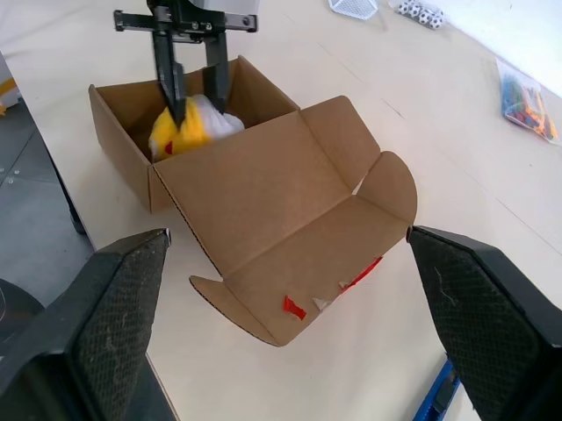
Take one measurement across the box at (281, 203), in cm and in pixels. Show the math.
True size ≈ 14.5 cm
Endpoints: (221, 141), (355, 281)
Size in pixels = √((355 - 221)² + (281 - 141)²) = 194 px
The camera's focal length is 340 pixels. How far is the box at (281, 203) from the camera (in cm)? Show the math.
Depth = focal length × true size / size in pixels = 340 × 14.5 / 194 = 25.4 cm
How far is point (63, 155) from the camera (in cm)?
29.0
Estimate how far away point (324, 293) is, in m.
0.243
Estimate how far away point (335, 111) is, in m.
0.309
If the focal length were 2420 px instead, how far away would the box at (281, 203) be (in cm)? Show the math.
Depth = focal length × true size / size in pixels = 2420 × 14.5 / 194 = 180.9 cm
